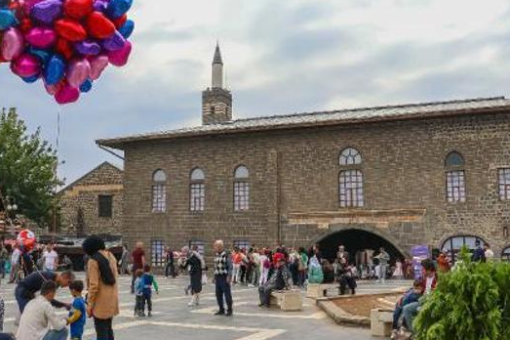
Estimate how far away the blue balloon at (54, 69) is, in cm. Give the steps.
Edges: (54, 54), (54, 84)
Actual span ~ 29.5 cm
Span in pixels = 84 - 54 = 30 px
Focal length ~ 640 px
Depth = focal length * actual span / span in pixels = 640 * 29.5 / 30 = 629.3 cm
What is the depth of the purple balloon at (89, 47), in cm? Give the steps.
Edges: (74, 47), (101, 47)
Actual span ~ 26.0 cm
Span in pixels = 101 - 74 = 27 px
Depth = focal length * actual span / span in pixels = 640 * 26.0 / 27 = 616.3 cm
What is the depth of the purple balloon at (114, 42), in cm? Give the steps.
Edges: (105, 49), (122, 35)
Actual span ~ 22.4 cm
Span in pixels = sqrt((122 - 105)**2 + (49 - 35)**2) = 22 px
Depth = focal length * actual span / span in pixels = 640 * 22.4 / 22 = 651.6 cm
